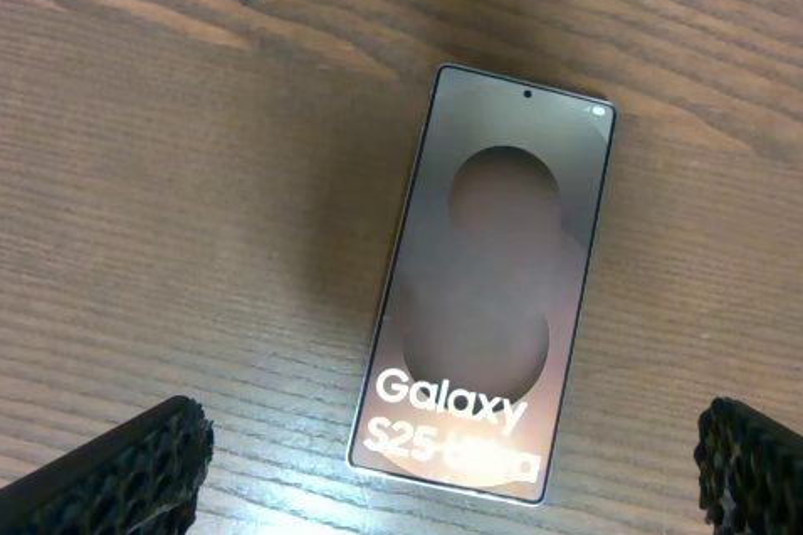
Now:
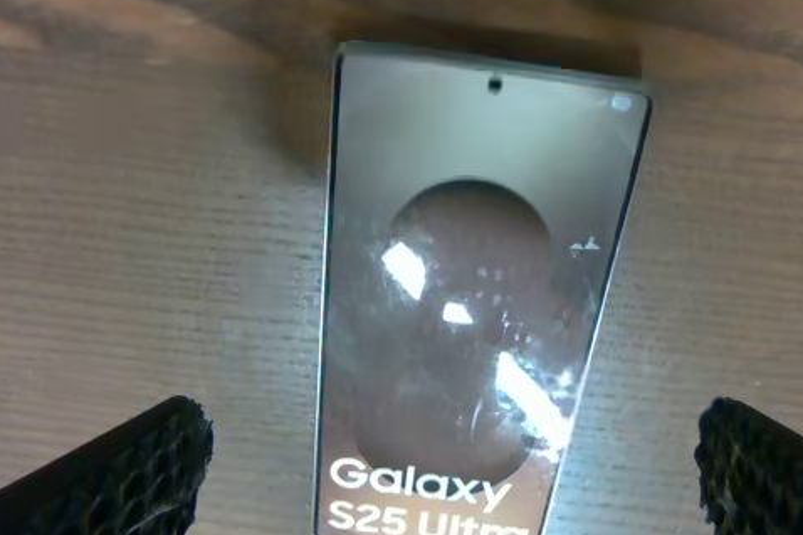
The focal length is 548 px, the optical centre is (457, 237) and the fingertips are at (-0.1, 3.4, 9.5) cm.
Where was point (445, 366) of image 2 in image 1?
[483, 286]
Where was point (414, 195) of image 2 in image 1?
[473, 154]
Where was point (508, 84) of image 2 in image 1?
[534, 94]
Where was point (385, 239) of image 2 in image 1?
[451, 182]
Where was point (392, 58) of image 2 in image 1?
[470, 72]
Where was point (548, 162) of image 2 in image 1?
[556, 141]
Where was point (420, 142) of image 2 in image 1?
[481, 122]
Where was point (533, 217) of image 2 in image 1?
[547, 175]
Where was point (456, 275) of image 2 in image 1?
[497, 211]
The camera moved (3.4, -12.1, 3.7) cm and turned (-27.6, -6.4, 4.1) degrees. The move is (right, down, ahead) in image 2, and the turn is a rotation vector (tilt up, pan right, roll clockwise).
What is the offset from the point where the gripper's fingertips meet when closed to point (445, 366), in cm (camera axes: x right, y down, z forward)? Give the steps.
Match in image 1: (483, 286)
Lens distortion: small
With the camera's turn undone = (483, 286) rotated by (27.6, 6.4, -4.1) degrees = (544, 4)
Shift in y = 4 - 366 = -362 px
Pixels from centre = 4 - 237 = -233 px
Depth = (focal length × move down - pixels from centre × move ahead) / shift = (548 × (-12.1) - (-233) × 3.7) / (-362) = (-6630.8 - (-862.1)) / (-362) = -5768.7 / (-362) = 15.9 cm
Right of the camera = (x - centre x) × depth / focal length = (445 - 457) × 15.9 / 548 = -0.3 cm
Down from the camera = (y - centre y) × depth / focal length = (366 - 237) × 15.9 / 548 = 3.7 cm
Offset = (right, down, depth) - fingertips = (-0.3, 3.7, 15.9) - (-0.1, 3.4, 9.5) = (-0.2, 0.3, 6.4) cm
If I closed now, would that point be between the fingertips? no
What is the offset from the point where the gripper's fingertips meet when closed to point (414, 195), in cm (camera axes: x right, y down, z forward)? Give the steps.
Match in image 1: (473, 154)
Lens distortion: small
With the camera's turn undone = (473, 154) rotated by (27.6, 6.4, -4.1) degrees = (528, -171)
Shift in y = -171 - 195 = -366 px
Pixels from centre = -171 - 237 = -408 px
Depth = (focal length × move down - pixels from centre × move ahead) / shift = (548 × (-12.1) - (-408) × 3.7) / (-366) = (-6630.8 - (-1509.6)) / (-366) = -5121.2 / (-366) = 14.0 cm
Right of the camera = (x - centre x) × depth / focal length = (414 - 457) × 14.0 / 548 = -1.1 cm
Down from the camera = (y - centre y) × depth / focal length = (195 - 237) × 14.0 / 548 = -1.1 cm
Offset = (right, down, depth) - fingertips = (-1.1, -1.1, 14.0) - (-0.1, 3.4, 9.5) = (-1.0, -4.5, 4.5) cm
If I closed now, would that point be between the fingertips? no
